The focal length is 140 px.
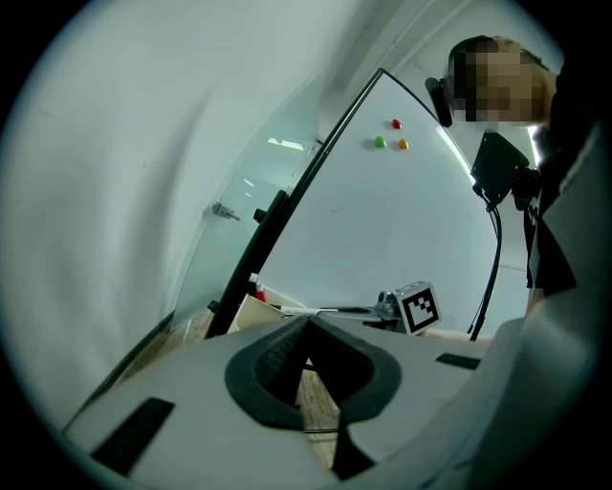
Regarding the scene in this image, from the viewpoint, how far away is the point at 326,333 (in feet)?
0.273

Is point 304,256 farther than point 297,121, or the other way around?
point 297,121

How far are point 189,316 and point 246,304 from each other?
1092 mm

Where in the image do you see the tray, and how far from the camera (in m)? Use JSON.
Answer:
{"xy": [251, 310], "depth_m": 0.192}

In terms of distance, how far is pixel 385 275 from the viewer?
300mm

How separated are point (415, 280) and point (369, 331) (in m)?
0.346

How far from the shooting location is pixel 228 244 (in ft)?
2.713

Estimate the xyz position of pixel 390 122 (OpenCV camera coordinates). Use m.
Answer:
(0.207, -0.308, 0.267)

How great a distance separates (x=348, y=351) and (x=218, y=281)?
39.06 inches

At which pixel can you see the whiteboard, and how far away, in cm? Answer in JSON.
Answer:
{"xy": [382, 219], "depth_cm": 28.6}

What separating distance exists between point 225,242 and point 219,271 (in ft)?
0.624

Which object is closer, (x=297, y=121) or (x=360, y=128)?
(x=360, y=128)

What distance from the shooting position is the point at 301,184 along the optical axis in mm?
247

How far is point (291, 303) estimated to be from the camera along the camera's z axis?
260mm

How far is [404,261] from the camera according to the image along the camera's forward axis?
30.7 cm

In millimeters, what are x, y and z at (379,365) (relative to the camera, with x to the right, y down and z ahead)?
(29, 49, 45)

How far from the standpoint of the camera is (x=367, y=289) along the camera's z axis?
29.6cm

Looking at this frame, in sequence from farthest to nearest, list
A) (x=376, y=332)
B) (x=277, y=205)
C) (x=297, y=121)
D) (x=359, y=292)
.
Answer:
(x=297, y=121), (x=359, y=292), (x=277, y=205), (x=376, y=332)

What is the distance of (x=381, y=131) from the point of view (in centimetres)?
26.5
